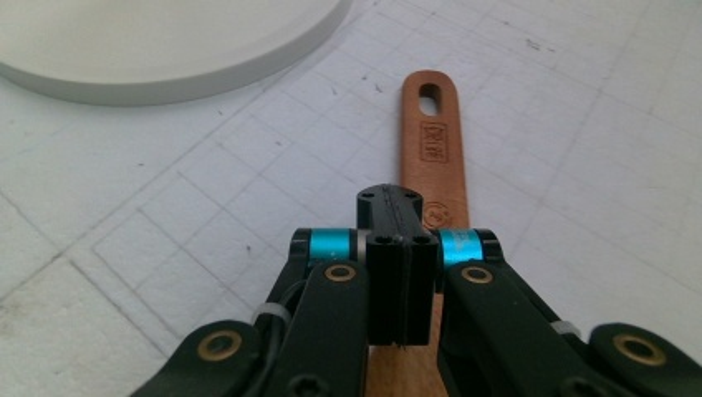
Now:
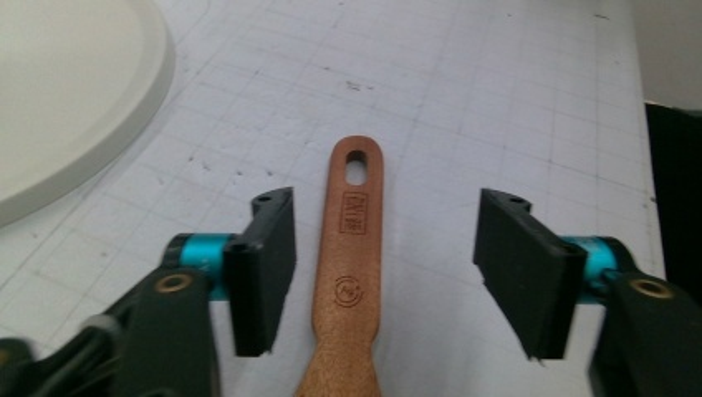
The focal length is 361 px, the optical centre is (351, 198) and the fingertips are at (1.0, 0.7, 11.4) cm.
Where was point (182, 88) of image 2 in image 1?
[360, 14]
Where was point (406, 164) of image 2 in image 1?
[586, 132]
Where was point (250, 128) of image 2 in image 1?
[424, 63]
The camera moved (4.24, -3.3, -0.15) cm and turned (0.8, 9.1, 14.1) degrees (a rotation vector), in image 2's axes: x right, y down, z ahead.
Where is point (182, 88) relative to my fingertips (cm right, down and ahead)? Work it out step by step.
Match in image 1: (360, 14)
Lens distortion: small
Without the rotation = (360, 14) rotated by (-0.8, -9.1, -14.1) degrees = (258, 27)
Shift in x = 258 - 182 = 76 px
Pixels from centre = 258 - 351 = -93 px
Depth = (focal length * move right - pixels from centre * move ahead) / shift = (361 * 4.24 - (-93) * (-0.15)) / 76 = (1530.64 - 13.95) / 76 = 1516.69 / 76 = 20.0 cm
Right of the camera = (x - centre x) * depth / focal length = (182 - 351) * 20.0 / 361 = -9.4 cm
Down from the camera = (y - centre y) * depth / focal length = (88 - 198) * 20.0 / 361 = -6.1 cm
From the fingertips = (right, down, depth) - fingertips = (-9.4, -6.1, 20.0) - (1.0, 0.7, 11.4) = (-10.4, -6.8, 8.6) cm
Between the fingers? no
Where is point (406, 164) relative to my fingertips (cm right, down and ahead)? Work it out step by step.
Match in image 1: (586, 132)
Lens distortion: small
Without the rotation = (586, 132) rotated by (-0.8, -9.1, -14.1) degrees = (491, 98)
Shift in x = 491 - 406 = 85 px
Pixels from centre = 491 - 351 = 140 px
Depth = (focal length * move right - pixels from centre * move ahead) / shift = (361 * 4.24 - 140 * (-0.15)) / 85 = (1530.64 - (-21)) / 85 = 1551.64 / 85 = 18.3 cm
Right of the camera = (x - centre x) * depth / focal length = (406 - 351) * 18.3 / 361 = 2.8 cm
Down from the camera = (y - centre y) * depth / focal length = (164 - 198) * 18.3 / 361 = -1.7 cm
From the fingertips = (right, down, depth) - fingertips = (2.8, -1.7, 18.3) - (1.0, 0.7, 11.4) = (1.8, -2.4, 6.9) cm
Between the fingers? no
